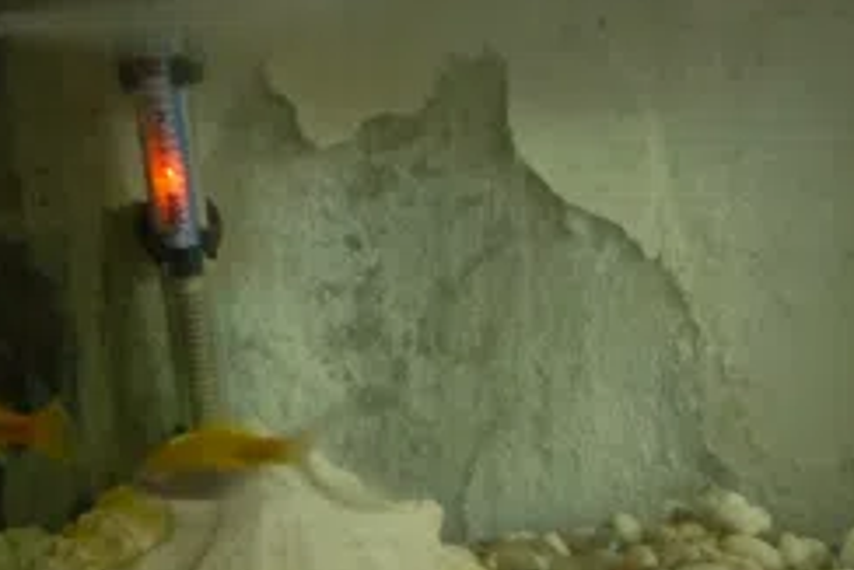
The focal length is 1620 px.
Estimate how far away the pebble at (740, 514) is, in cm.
73.1
